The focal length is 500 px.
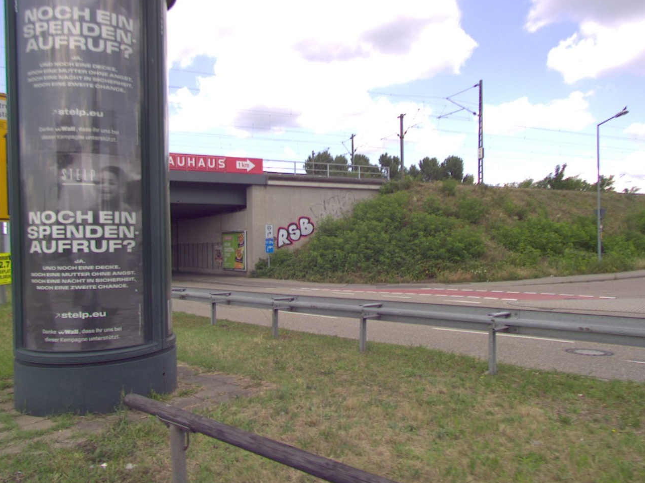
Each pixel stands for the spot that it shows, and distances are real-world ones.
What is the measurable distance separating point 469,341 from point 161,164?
7104 mm

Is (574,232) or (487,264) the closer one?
(487,264)

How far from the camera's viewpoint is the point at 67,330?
9.83 metres

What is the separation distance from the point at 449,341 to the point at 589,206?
40.9 meters

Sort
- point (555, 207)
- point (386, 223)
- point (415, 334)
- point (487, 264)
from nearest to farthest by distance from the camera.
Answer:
point (415, 334) → point (487, 264) → point (386, 223) → point (555, 207)

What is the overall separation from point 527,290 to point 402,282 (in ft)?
20.9

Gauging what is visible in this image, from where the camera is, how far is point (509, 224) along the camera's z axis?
35854 millimetres

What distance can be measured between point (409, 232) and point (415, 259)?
247cm

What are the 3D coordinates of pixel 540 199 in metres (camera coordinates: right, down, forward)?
(18.20, -3.37, 43.04)

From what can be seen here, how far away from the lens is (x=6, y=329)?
10144mm

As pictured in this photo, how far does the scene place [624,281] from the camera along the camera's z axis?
26.7m

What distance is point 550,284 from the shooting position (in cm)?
2539

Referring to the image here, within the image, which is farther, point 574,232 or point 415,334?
point 574,232

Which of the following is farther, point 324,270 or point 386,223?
point 386,223

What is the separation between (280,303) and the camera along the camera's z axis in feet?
28.5

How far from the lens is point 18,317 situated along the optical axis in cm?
1315

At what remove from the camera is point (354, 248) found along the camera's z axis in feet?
96.9

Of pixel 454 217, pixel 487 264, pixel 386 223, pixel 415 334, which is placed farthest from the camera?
pixel 454 217

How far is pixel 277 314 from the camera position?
29.3ft

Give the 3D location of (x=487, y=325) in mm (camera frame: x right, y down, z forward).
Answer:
(2152, 1069, 6642)

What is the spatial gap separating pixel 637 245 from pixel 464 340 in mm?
34311

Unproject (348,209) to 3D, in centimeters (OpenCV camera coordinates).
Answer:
(187, -223, 3667)

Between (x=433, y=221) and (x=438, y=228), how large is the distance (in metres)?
0.70
